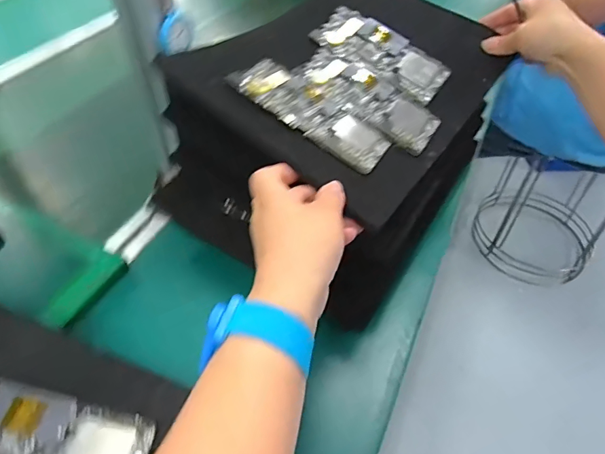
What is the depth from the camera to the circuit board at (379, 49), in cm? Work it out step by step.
Edge pixels: (327, 20), (441, 86)
True size parallel to the image plane ≈ 15.5 cm
Apparent size = sqrt((441 - 327)^2 + (86 - 20)^2) = 132 px
Focal length ≈ 430 px
Depth = focal length * true size / apparent size = 430 * 15.5 / 132 = 50.5 cm
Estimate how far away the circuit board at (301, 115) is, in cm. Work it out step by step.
Edge pixels: (238, 71), (376, 165)
True size parallel to the image plane ≈ 16.1 cm
Apparent size = sqrt((376 - 238)^2 + (165 - 71)^2) = 167 px
Depth = focal length * true size / apparent size = 430 * 16.1 / 167 = 41.5 cm
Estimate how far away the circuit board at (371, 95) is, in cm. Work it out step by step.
Edge pixels: (313, 56), (428, 142)
True size parallel to the image plane ≈ 15.5 cm
Apparent size = sqrt((428 - 313)^2 + (142 - 56)^2) = 144 px
Depth = focal length * true size / apparent size = 430 * 15.5 / 144 = 46.3 cm
